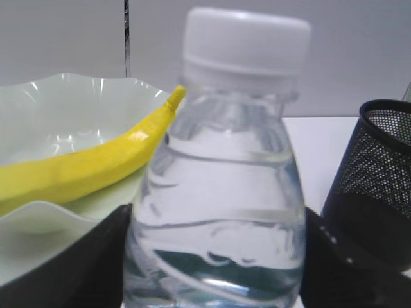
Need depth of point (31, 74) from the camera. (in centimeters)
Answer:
33.5 cm
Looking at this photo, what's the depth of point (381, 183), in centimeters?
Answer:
20.9 cm
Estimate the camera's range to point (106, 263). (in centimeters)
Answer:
8.9 cm
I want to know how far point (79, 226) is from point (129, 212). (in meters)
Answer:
0.118 m
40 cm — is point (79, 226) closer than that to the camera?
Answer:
yes
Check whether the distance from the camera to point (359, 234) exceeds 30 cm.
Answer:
no
